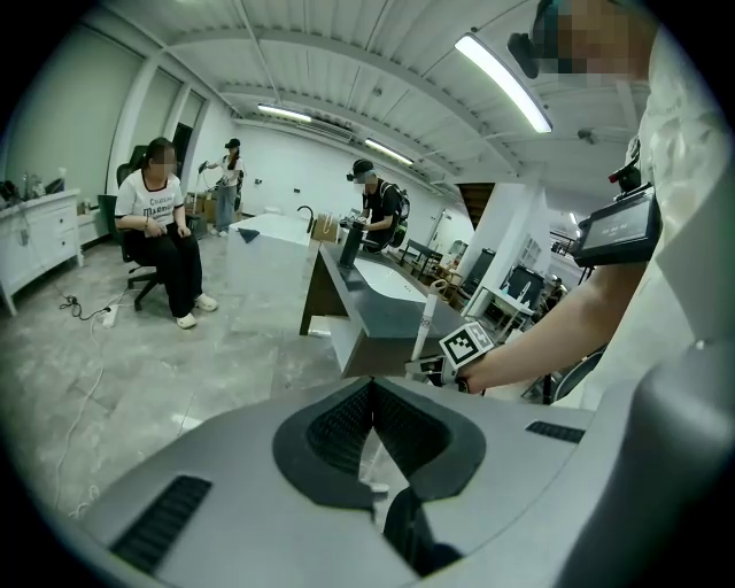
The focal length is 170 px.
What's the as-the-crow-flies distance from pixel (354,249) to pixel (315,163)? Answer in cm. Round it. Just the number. 450
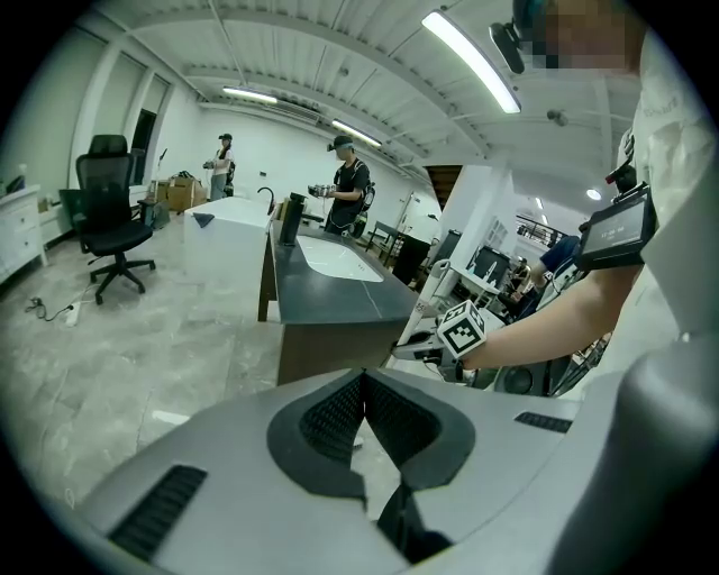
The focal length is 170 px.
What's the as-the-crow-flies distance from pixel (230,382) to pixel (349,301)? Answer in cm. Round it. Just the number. 85
